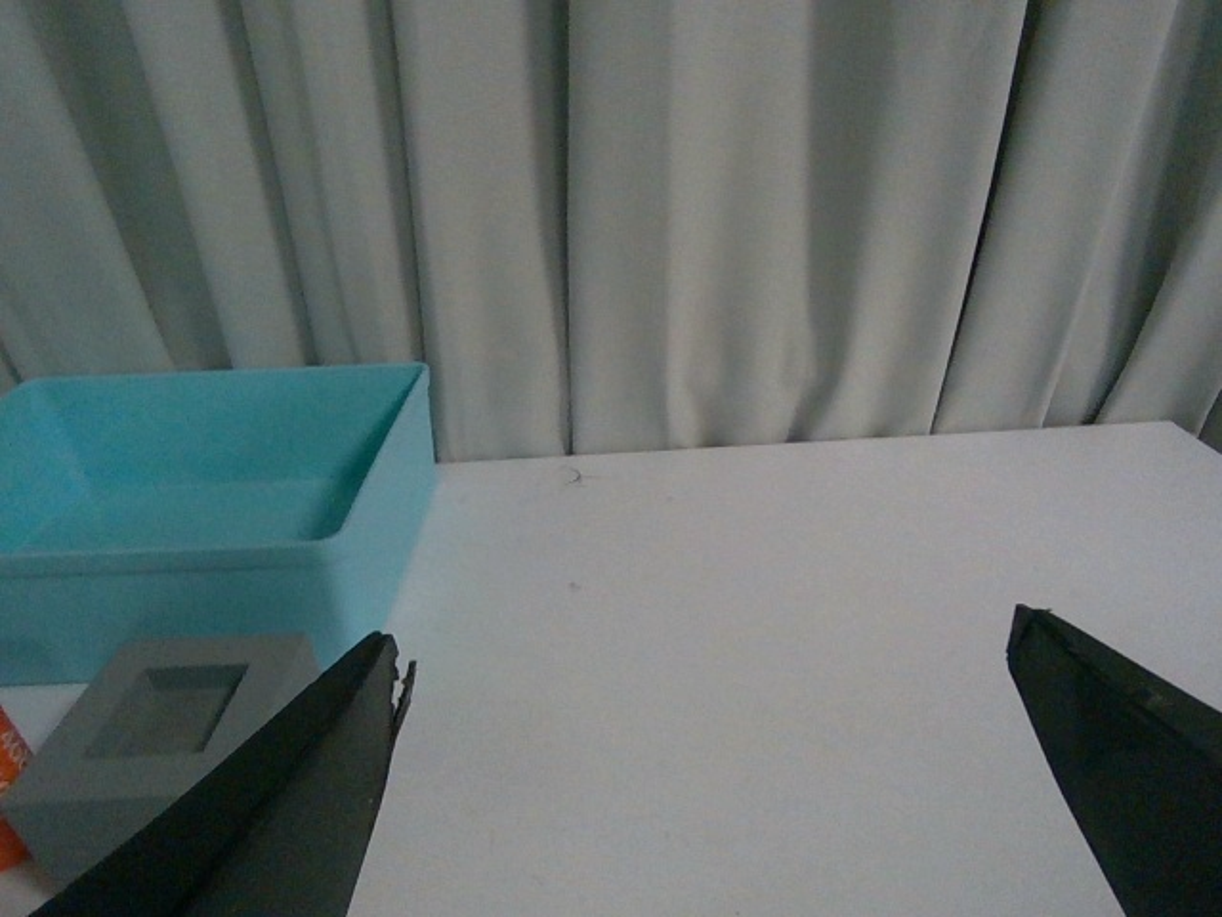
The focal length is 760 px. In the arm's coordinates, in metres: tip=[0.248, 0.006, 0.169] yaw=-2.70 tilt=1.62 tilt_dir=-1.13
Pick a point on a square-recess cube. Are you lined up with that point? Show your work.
Square-recess cube: pixel (163, 742)
Going straight down, the gripper lands: below the picture
Offset right in the picture ≈ -0.214 m
Offset up in the picture ≈ 0.162 m
Picture right, in the arm's axes = (cos(yaw), sin(yaw)) = (cos(-2.70), sin(-2.70)) = (-0.904, -0.427)
Picture up, in the arm's axes = (-sin(yaw), cos(yaw)) = (0.427, -0.904)
Move = offset right · picture right + offset up · picture up = -0.214 · (-0.904, -0.427) + 0.162 · (0.427, -0.904) = (0.263, -0.055) m
Goal = tip + move = (0.248, 0.006) + (0.263, -0.055) = (0.511, -0.049) m
Length of the move = √(0.263² + (-0.055)²) = 0.269 m
Lined up (within 0.02 m)? 0.269 ≥ 0.02, so no
